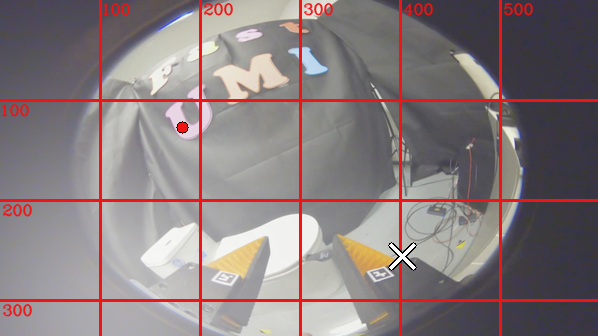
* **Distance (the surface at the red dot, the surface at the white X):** 123 centimeters
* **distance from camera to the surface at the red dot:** 58 centimeters
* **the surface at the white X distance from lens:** 37 centimeters
